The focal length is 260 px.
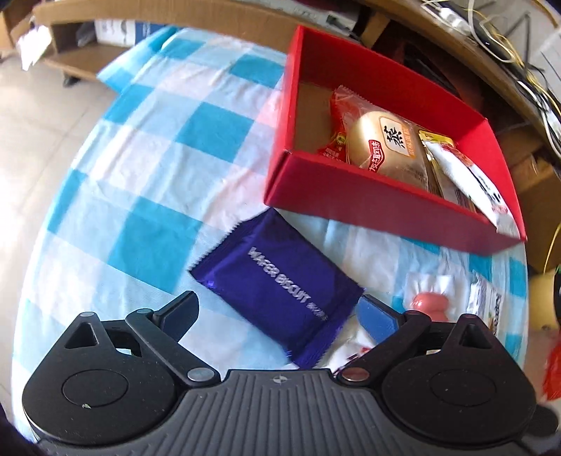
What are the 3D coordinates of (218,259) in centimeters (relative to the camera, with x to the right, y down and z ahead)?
(-4.1, 1.5, 17.1)

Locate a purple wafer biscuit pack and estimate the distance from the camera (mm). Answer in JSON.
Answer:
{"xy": [280, 284], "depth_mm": 169}

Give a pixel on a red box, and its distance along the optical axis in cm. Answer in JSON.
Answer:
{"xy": [350, 203], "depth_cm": 17.9}

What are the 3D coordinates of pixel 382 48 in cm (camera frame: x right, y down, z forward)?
(15.6, -28.7, 30.0)

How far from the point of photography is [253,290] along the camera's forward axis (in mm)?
165

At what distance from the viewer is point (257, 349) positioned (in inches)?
6.43

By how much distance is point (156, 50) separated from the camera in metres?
0.28

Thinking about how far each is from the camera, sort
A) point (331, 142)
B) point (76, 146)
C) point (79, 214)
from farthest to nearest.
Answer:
point (76, 146), point (331, 142), point (79, 214)

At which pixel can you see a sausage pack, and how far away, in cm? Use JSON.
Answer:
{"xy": [429, 301], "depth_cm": 19.6}

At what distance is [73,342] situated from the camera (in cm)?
6.4

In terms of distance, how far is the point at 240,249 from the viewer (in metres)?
0.17

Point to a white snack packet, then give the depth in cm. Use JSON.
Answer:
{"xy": [470, 182], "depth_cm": 19.5}

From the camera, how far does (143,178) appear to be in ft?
0.58

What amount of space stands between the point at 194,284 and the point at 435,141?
1.017 feet

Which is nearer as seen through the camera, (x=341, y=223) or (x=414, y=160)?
(x=414, y=160)

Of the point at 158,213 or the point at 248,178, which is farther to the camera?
the point at 248,178

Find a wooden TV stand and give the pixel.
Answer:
[438,31]

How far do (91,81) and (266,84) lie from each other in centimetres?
61.2

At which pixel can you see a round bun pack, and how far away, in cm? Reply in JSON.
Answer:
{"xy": [385, 143], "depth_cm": 17.0}

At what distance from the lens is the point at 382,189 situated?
156mm

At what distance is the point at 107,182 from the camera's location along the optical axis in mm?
168

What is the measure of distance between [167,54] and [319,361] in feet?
1.12

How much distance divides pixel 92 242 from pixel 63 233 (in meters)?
0.03
